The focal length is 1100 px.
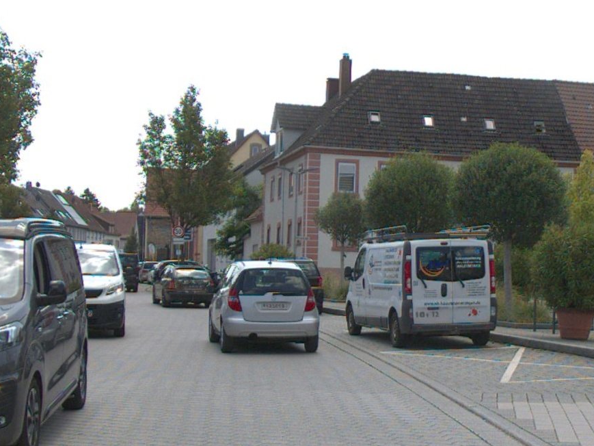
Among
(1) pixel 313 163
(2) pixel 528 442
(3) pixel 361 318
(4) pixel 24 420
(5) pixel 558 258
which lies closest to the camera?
(4) pixel 24 420

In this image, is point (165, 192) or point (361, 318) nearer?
point (361, 318)

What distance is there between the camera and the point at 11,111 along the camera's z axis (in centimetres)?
2340

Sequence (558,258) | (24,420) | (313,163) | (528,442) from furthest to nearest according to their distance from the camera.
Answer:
(313,163) > (558,258) > (528,442) > (24,420)

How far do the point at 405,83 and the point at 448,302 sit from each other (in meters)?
42.1

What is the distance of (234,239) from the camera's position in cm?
7576

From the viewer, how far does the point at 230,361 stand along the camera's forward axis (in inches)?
744

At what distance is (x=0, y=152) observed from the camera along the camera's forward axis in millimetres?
23143

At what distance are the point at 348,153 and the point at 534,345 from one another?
37.3m

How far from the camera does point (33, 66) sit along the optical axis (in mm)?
24107

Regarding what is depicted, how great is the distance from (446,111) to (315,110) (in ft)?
29.7

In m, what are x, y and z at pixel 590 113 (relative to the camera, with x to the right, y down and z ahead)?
(16.51, -5.86, 61.25)

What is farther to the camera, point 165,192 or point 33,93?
point 165,192

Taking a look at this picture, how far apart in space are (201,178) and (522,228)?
32155 mm

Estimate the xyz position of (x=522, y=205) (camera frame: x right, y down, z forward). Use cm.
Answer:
(542, -41, 2627)

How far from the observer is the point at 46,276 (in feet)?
35.6

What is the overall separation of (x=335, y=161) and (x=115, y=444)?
47.2 metres

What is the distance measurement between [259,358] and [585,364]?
5.76 metres

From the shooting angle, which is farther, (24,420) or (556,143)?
(556,143)

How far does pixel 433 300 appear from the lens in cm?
2010

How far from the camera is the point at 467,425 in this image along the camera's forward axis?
11218 millimetres

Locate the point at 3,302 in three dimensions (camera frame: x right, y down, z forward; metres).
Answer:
(-2.47, 0.65, 9.57)

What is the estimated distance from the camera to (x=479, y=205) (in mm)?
27091
